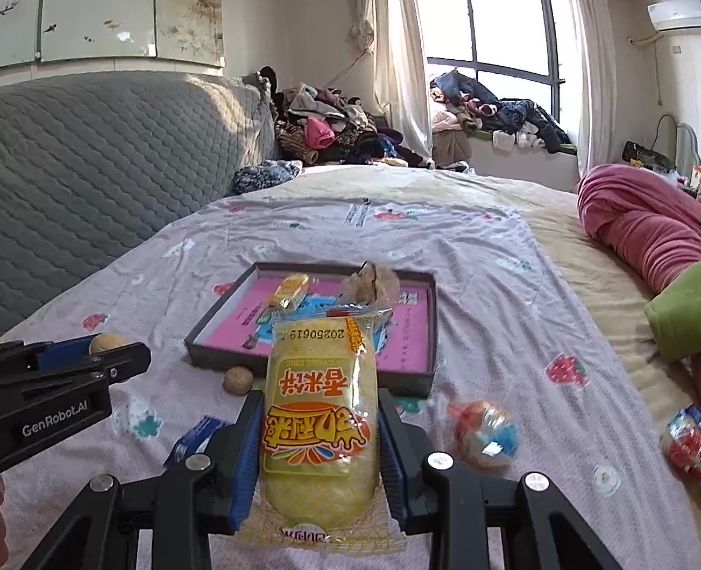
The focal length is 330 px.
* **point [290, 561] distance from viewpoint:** 167 mm
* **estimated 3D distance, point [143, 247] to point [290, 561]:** 753 mm
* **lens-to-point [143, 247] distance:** 687 mm
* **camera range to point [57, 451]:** 215 mm
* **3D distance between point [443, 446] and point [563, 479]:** 124 mm
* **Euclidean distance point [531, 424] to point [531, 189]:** 1373 mm
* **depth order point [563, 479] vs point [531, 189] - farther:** Point [531, 189]
